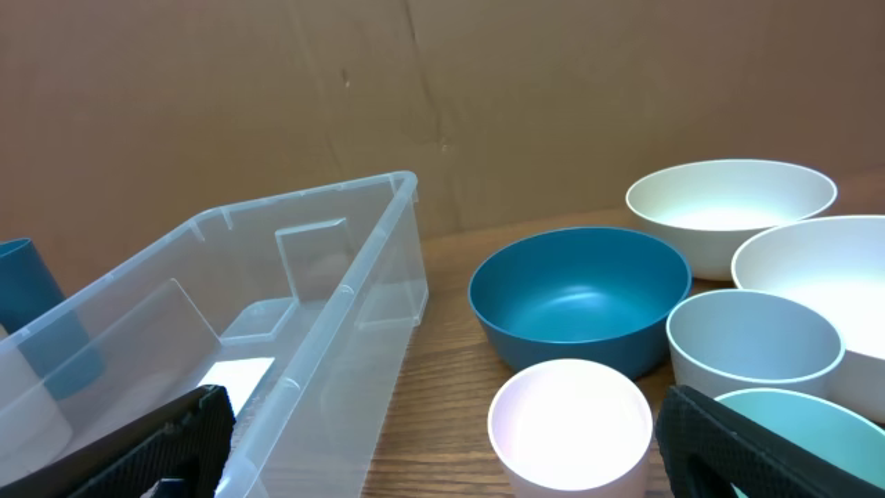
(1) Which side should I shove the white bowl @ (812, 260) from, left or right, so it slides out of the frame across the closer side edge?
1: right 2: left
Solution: 2
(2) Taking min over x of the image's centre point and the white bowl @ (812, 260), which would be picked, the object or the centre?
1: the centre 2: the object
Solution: 1
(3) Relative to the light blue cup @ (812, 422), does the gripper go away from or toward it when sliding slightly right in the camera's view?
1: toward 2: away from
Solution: 1
